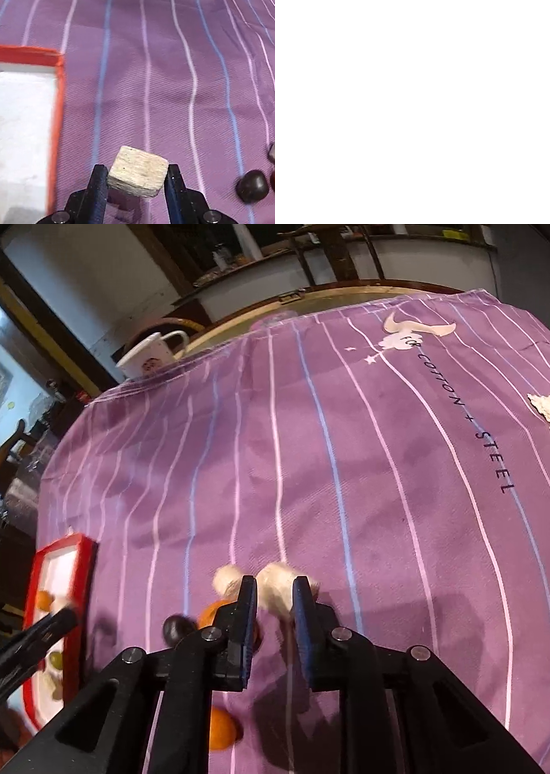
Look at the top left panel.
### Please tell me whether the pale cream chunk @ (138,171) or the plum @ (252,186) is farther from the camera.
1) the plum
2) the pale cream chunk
1

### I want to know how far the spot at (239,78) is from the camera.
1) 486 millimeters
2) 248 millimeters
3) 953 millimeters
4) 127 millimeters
2

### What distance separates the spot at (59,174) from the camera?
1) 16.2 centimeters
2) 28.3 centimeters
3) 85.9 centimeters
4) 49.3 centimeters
1

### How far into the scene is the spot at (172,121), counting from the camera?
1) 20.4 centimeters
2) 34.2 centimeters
1

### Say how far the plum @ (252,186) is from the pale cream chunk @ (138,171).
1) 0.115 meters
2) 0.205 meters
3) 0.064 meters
1

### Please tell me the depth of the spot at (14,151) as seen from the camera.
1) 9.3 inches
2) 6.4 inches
2

